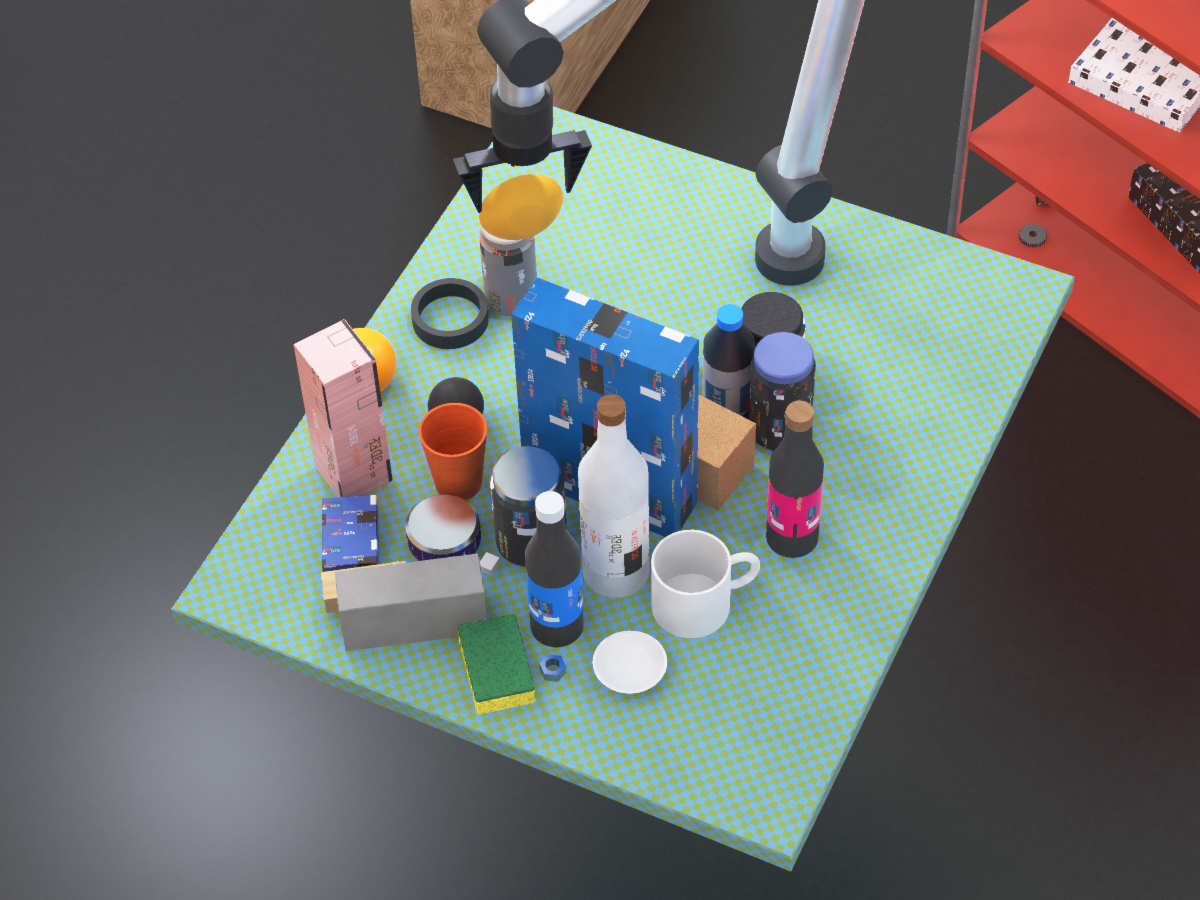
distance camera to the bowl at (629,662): 2.93 m
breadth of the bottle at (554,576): 0.06 m
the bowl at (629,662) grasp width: 0.08 m
